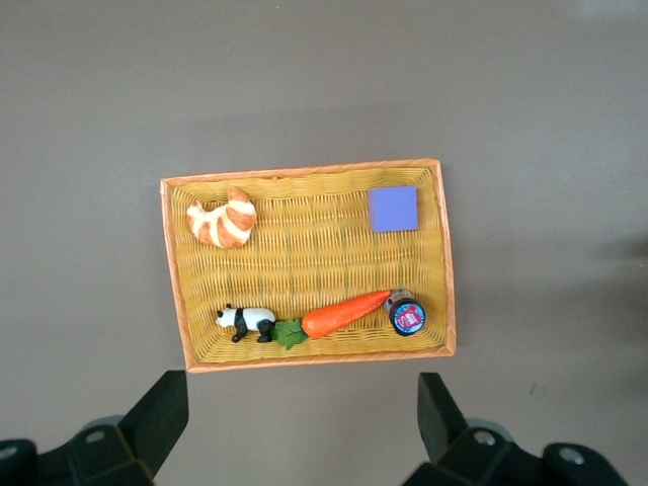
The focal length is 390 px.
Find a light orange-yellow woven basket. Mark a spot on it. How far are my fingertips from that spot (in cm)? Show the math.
Where the fingertips would meet: pixel (302, 395), depth ≈ 16.4 cm
Light orange-yellow woven basket: pixel (314, 255), depth ≈ 61.7 cm
Ahead = object depth - fingertip depth = 61.7 - 16.4 = 45.3 cm
Right of the fingertips ≈ -1.0 cm
Down from the fingertips ≈ -4.9 cm
Distance = sqrt(ahead^2 + right^2 + down^2) = sqrt(45.3^2 + (-1.0)^2 + (-4.9)^2) = 45.6 cm
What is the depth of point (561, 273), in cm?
62.2
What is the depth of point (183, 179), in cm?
55.0
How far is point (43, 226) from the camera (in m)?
0.620
